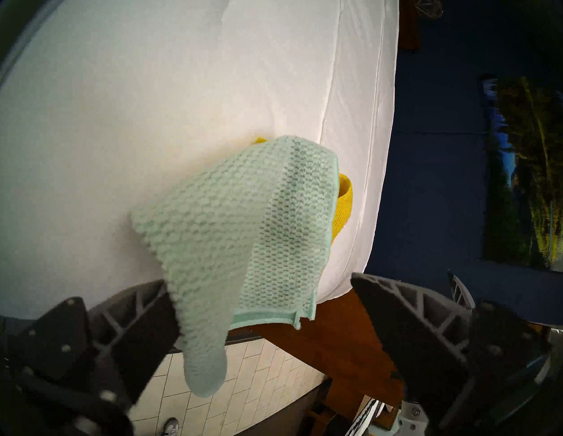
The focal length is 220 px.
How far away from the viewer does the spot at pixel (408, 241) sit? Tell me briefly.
Depth: 1173 mm.
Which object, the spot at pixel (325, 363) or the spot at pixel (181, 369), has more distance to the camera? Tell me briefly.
The spot at pixel (181, 369) is the more distant one.
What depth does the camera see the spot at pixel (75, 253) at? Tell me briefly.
76 mm, roughly.
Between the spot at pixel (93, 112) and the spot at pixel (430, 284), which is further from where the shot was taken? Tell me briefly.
The spot at pixel (430, 284) is the more distant one.
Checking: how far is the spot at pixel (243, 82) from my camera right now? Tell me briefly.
I'd say 154 mm.
